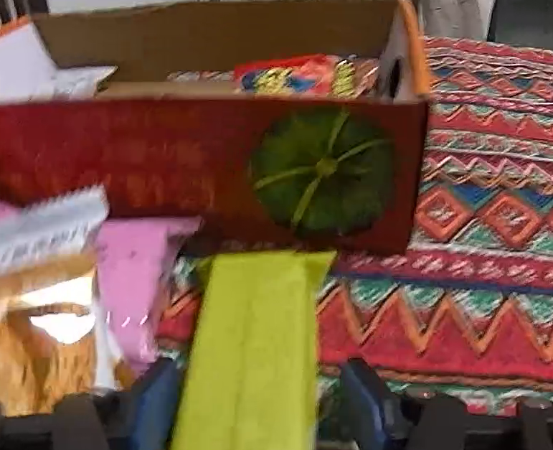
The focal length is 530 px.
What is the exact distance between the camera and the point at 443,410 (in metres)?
0.089

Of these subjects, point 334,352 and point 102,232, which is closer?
point 334,352

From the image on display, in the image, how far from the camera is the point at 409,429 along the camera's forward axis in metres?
0.094

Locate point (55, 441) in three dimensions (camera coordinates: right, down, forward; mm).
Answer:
(-35, 34, 74)

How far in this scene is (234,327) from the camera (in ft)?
0.488

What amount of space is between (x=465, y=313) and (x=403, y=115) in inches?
3.12

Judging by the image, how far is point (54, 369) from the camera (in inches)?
5.30

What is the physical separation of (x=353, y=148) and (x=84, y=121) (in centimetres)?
11.3

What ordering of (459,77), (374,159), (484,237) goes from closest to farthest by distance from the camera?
1. (374,159)
2. (484,237)
3. (459,77)

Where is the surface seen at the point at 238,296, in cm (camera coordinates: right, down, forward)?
(-1.2, 2.2, 16.2)

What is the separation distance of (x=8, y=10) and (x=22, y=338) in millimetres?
1124

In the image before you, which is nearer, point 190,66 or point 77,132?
point 77,132

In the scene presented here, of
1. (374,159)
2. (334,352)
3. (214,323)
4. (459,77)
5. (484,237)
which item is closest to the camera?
(214,323)

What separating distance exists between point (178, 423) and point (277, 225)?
122 mm

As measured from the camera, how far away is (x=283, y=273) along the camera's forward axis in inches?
7.23

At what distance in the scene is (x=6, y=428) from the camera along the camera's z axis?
79 mm

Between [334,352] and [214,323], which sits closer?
[214,323]

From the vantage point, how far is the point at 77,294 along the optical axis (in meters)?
0.149

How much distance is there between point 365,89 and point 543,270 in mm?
143

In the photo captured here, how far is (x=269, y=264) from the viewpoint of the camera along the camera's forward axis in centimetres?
18.7

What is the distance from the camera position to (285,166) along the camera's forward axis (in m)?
0.212

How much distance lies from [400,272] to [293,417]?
11.3 cm

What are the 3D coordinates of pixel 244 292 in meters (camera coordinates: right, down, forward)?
(-0.010, 0.021, 0.164)
